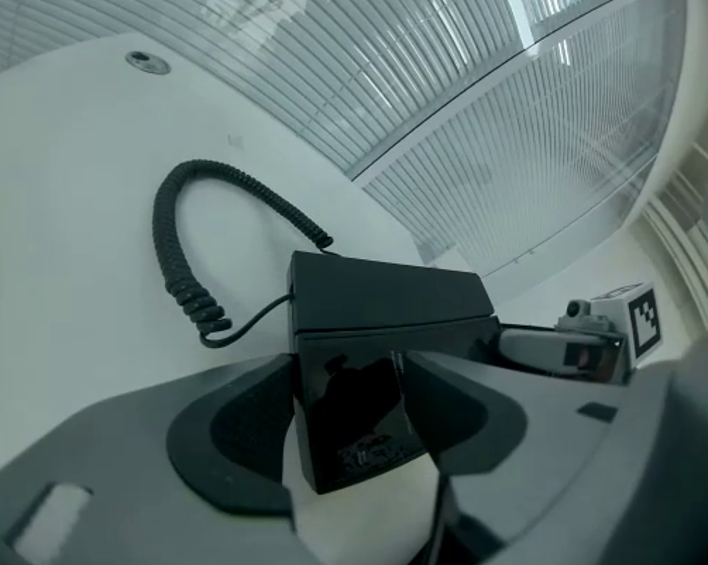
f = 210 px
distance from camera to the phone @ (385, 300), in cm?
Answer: around 11.3 centimetres
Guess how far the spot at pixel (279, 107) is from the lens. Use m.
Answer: around 0.311 metres
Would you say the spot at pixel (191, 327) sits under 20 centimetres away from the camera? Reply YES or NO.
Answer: YES
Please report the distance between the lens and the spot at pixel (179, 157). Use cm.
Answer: around 13.0 centimetres
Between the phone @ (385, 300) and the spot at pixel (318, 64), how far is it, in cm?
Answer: around 42.5 centimetres
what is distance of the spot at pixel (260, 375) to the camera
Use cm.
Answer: around 6.5 centimetres
